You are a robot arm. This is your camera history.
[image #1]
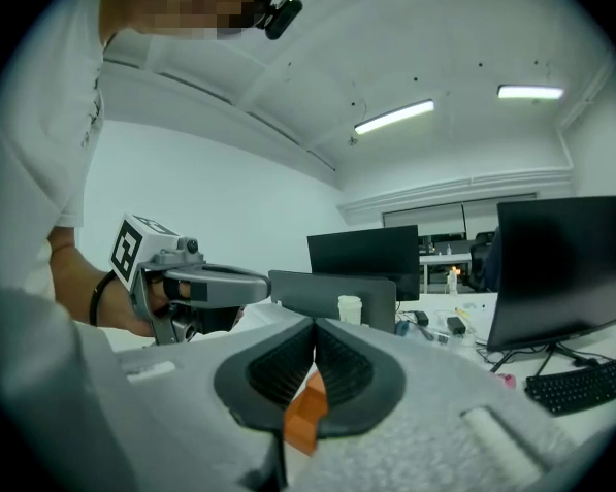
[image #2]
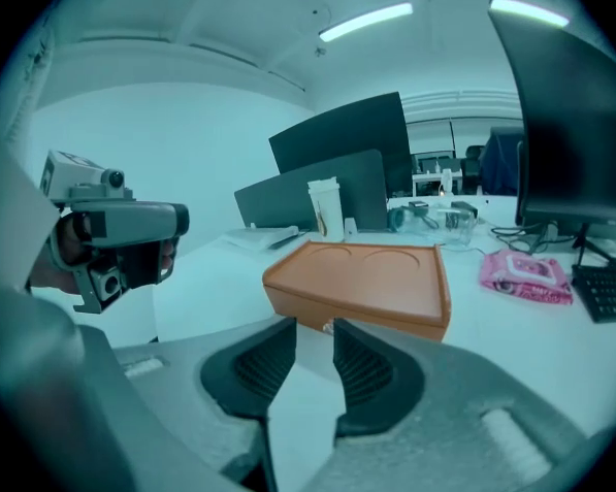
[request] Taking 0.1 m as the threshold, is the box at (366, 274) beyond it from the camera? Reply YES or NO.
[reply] YES
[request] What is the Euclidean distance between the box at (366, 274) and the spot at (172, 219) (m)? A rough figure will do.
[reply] Approximately 0.2 m
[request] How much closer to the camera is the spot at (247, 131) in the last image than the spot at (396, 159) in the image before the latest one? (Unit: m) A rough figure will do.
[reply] 1.1 m
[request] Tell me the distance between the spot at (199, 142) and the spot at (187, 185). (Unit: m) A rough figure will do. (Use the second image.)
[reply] Approximately 0.5 m
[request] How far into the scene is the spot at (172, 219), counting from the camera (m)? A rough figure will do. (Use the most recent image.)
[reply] Approximately 0.1 m
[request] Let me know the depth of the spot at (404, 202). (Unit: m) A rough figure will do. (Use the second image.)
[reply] Approximately 0.7 m
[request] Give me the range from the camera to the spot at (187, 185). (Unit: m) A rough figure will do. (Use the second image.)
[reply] Approximately 1.3 m
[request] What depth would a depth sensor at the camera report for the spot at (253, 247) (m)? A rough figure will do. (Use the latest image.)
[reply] Approximately 0.6 m
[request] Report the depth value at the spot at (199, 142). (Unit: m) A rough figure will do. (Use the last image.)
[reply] Approximately 1.3 m
